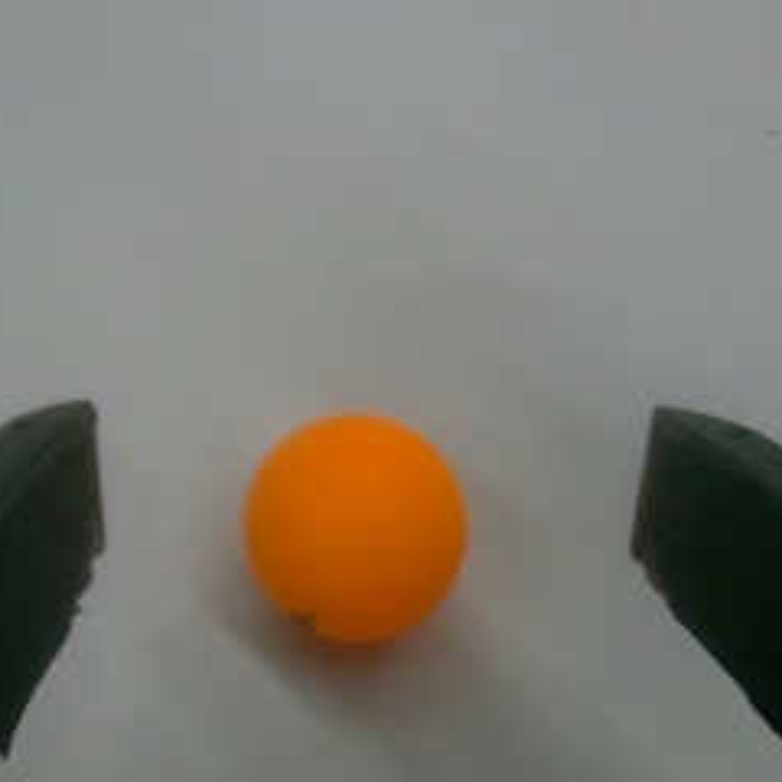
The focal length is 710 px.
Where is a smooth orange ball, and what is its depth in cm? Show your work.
Location: (356, 526)
Opposite edges: (261, 464), (448, 588)
Apparent size = sqrt((448 - 261)**2 + (588 - 464)**2) = 224 px
Real size ~ 4.0 cm
Distance = focal length * real size / apparent size = 710 * 4.0 / 224 = 12.7 cm
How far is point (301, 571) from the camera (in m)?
0.12
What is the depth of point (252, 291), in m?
0.19
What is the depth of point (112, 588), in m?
0.15
